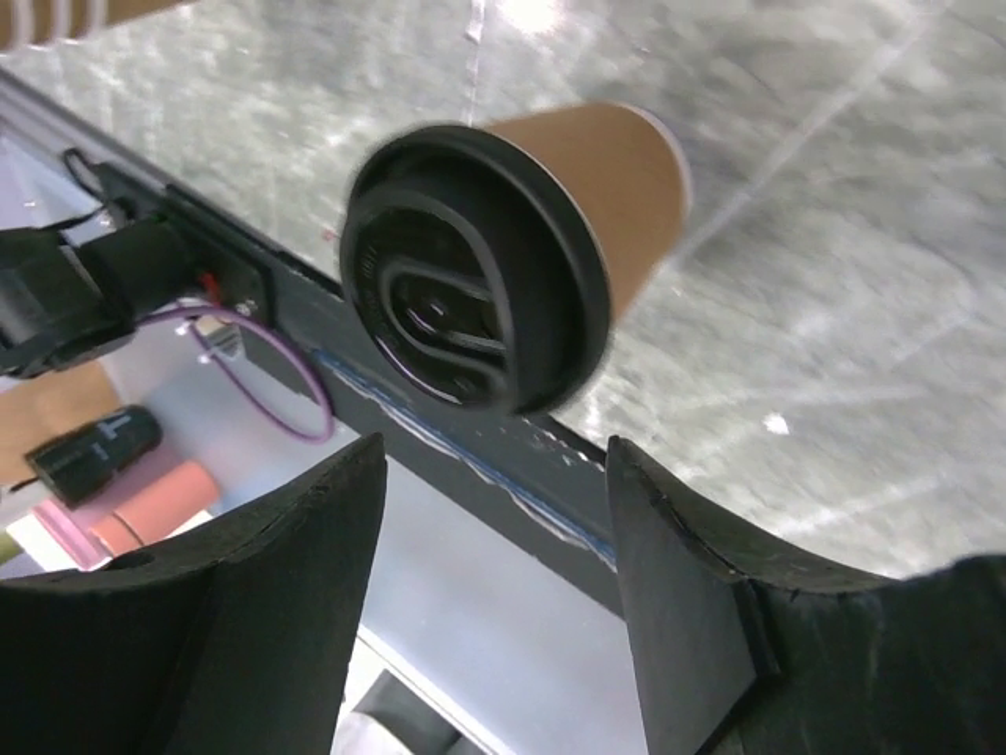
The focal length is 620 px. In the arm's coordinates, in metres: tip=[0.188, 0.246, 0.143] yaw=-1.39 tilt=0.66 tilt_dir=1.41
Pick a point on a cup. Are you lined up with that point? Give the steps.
Cup: pixel (497, 247)
Going straight down, the gripper lands at: (555, 392)
Gap right in the image ≈ -0.013 m
Gap up in the image ≈ 0.042 m
Image right, in the arm's axes = (cos(yaw), sin(yaw)) = (cos(-1.39), sin(-1.39)) = (0.180, -0.984)
Image up, in the arm's axes = (-sin(yaw), cos(yaw)) = (0.984, 0.180)
Move = gap right × image right + gap up × image up = -0.013 × (0.180, -0.984) + 0.042 × (0.984, 0.180) = (0.039, 0.020) m
Goal = tip + move = (0.188, 0.246) + (0.039, 0.020) = (0.227, 0.266) m
Length of the move = √(0.039² + 0.020²) = 0.044 m
Lined up (within 0.02 m)? 0.044 ≥ 0.02, so no
